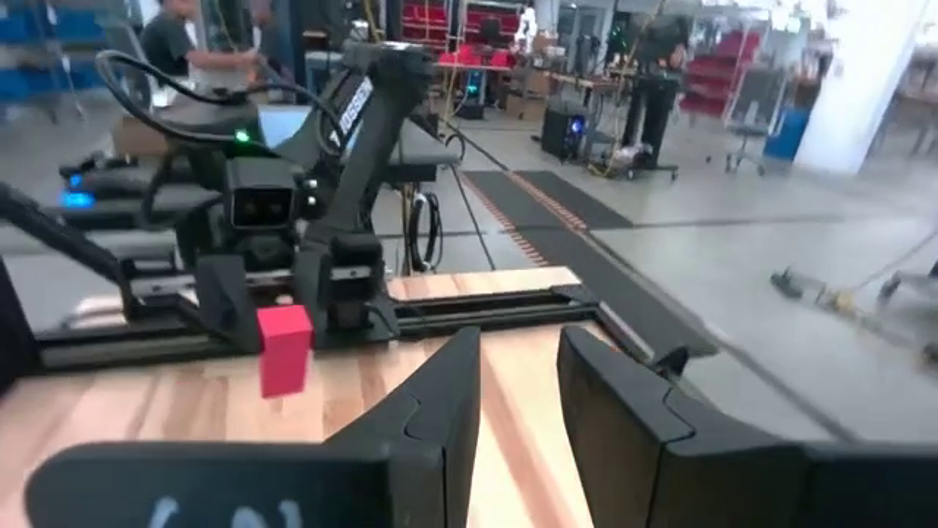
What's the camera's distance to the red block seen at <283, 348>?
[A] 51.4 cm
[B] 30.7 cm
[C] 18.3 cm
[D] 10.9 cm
[B]
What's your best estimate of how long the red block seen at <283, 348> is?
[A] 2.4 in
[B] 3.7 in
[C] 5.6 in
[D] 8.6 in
[A]
